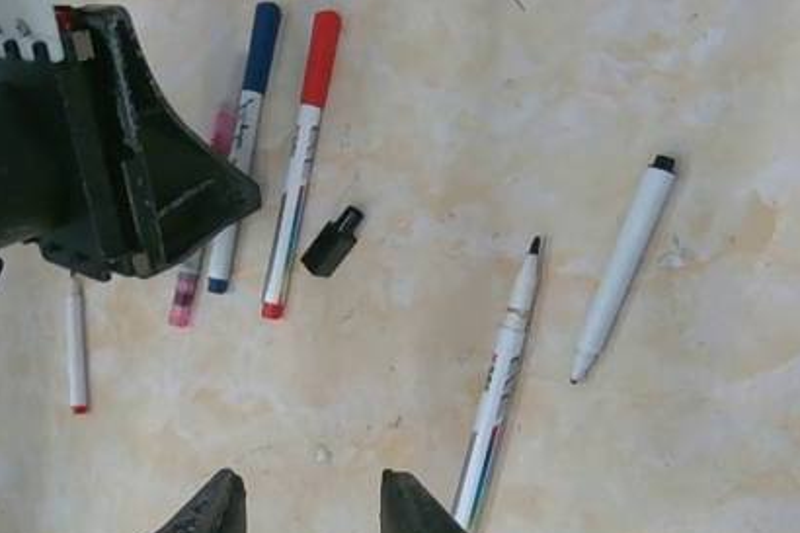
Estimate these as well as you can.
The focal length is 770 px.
the white-barrelled pen @ (x=658, y=178) lateral position vs fingertips ... Right by 11 cm.
the red cap @ (x=324, y=40) camera range ... 34 cm.
forward reach from the fingertips to the white-barrelled pen @ (x=658, y=178) ... 14 cm.
